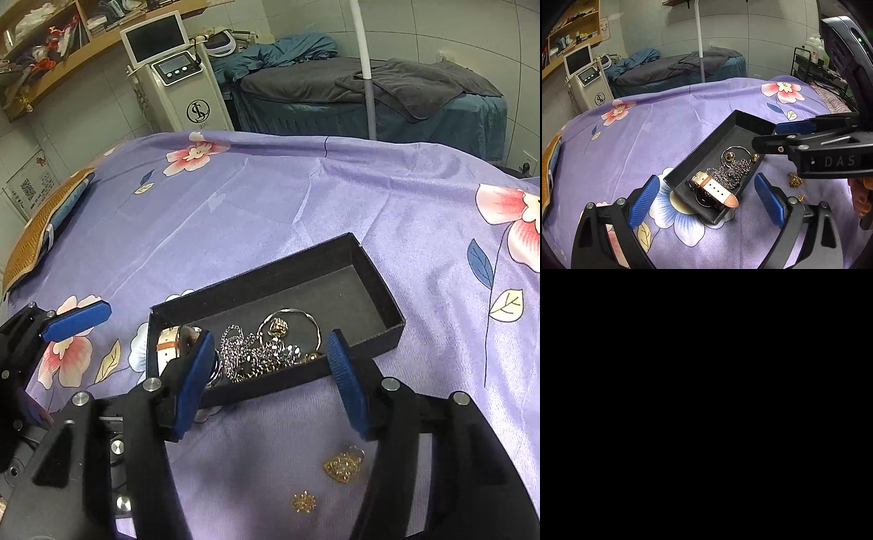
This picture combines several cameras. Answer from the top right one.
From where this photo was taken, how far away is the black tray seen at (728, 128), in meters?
0.263 m
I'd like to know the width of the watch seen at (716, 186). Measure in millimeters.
16 mm
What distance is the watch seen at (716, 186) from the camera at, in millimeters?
138 mm
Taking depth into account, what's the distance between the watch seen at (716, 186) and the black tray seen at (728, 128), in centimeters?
15.0 cm
